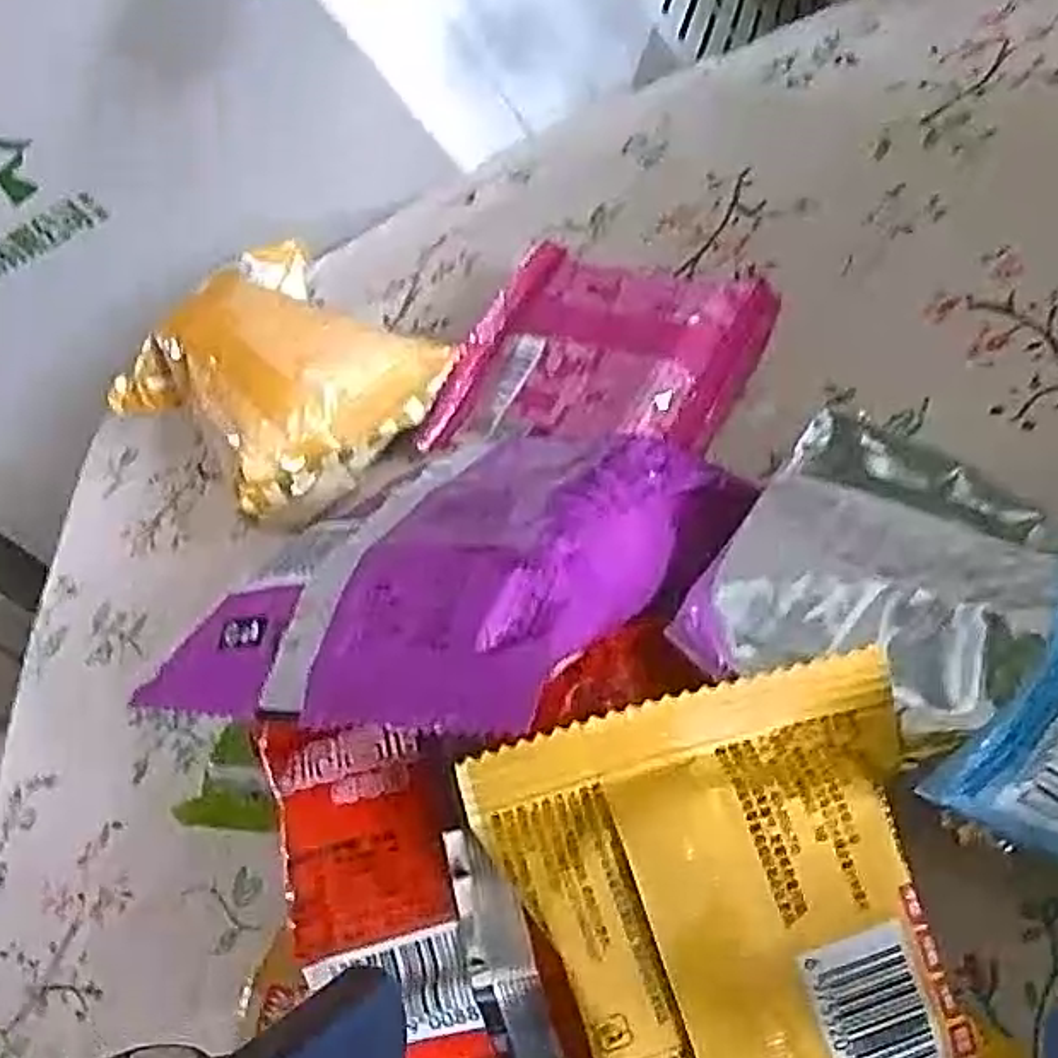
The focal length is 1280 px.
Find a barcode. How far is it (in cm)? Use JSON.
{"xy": [865, 995], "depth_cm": 18.0}
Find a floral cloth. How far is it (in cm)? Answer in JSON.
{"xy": [1036, 185], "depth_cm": 28.7}
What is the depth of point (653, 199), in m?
0.353
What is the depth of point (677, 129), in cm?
36.7
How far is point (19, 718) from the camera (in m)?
0.380
